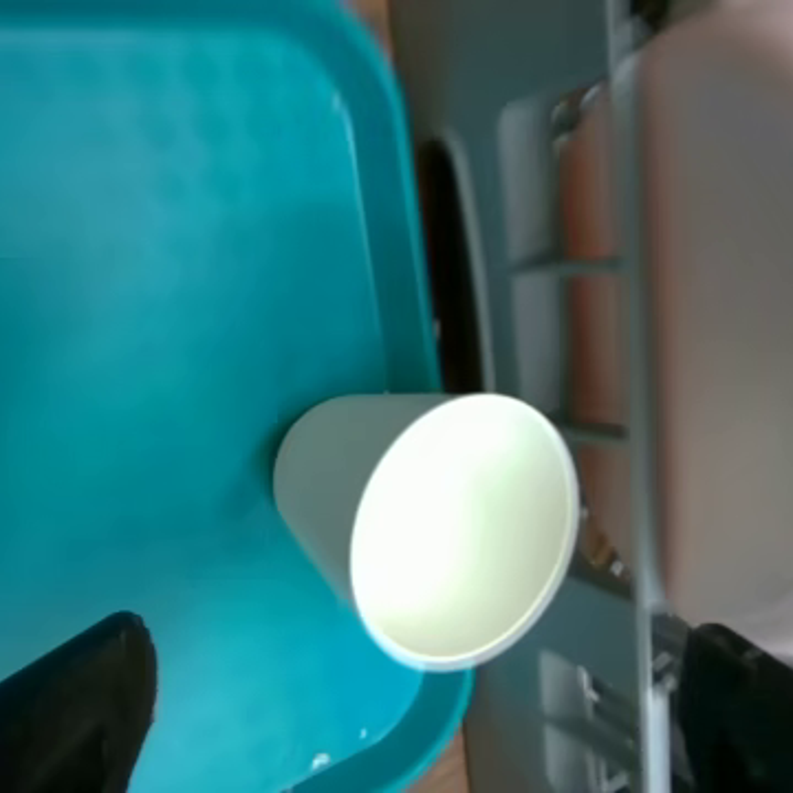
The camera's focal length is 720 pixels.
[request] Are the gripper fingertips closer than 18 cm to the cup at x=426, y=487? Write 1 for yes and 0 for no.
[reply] 1
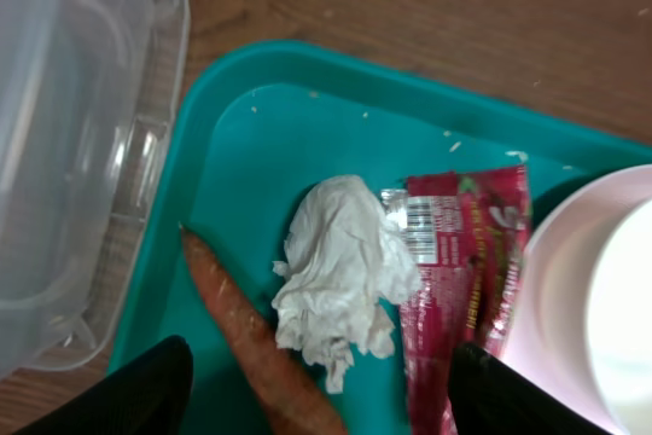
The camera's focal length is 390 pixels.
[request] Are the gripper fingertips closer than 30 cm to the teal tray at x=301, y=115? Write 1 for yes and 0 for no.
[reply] 1
